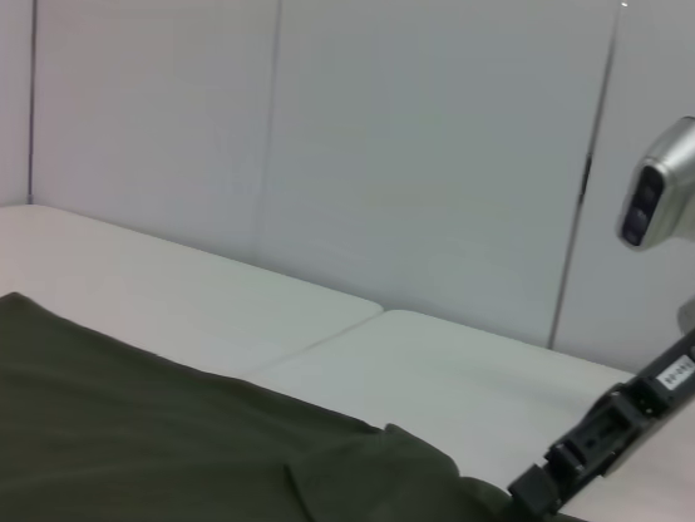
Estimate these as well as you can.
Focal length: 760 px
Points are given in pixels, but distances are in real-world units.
> need distance the spot at pixel (59,157) to the spot at pixel (111,143)
9.7 cm
> Tell me how far into the scene the spot at pixel (595,229) sits, measured from the camera.
77.7 cm
> distance camera the spot at pixel (123,123)
102.6 cm
> How much deeper does the spot at pixel (1,162) sit in the image than the spot at pixel (393,367)?
36.6 cm
> Checking: how far is the spot at pixel (299,477) from the spot at pixel (123,123)?
69.5 cm
> Could you work out the distance between the spot at pixel (393,367) and the spot at pixel (595,229)?
26.1 cm
> depth from camera for the spot at pixel (111,143)
104.2 cm
